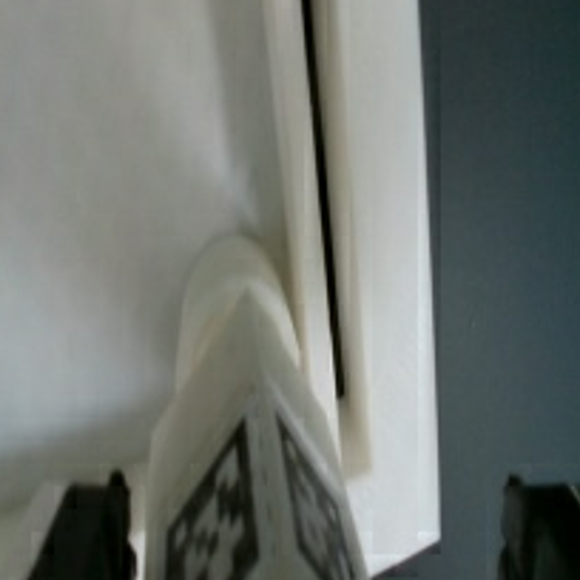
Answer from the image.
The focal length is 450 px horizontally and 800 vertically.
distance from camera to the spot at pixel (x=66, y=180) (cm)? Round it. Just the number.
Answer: 13
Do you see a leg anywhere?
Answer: yes
